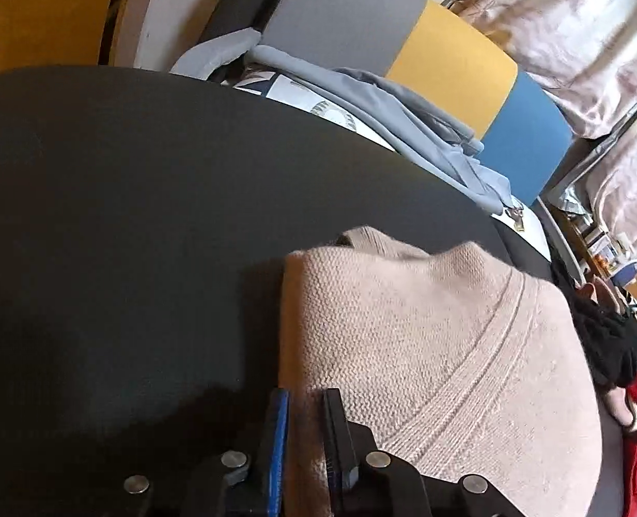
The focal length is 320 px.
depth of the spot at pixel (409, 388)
About 13.6 centimeters
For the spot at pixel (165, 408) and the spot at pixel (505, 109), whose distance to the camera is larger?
The spot at pixel (505, 109)
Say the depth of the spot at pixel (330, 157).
About 34.0 centimeters
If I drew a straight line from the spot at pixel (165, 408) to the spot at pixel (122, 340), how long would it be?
About 4.1 centimeters
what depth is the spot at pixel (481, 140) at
About 91.6 centimeters
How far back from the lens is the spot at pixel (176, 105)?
About 29.4 centimeters
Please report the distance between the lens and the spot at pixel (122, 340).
About 13.3 centimeters
